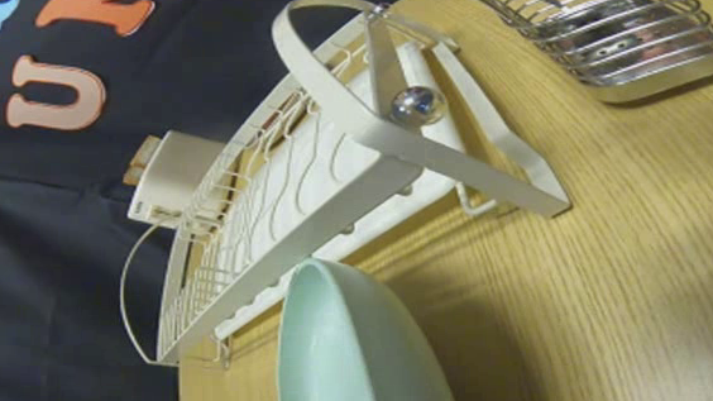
the dish rack at (316, 186) distance from viewpoint:
340 millimetres
distance point (551, 372) to the dish rack at (316, 186):
247 millimetres
camera range to point (345, 105):
134 millimetres
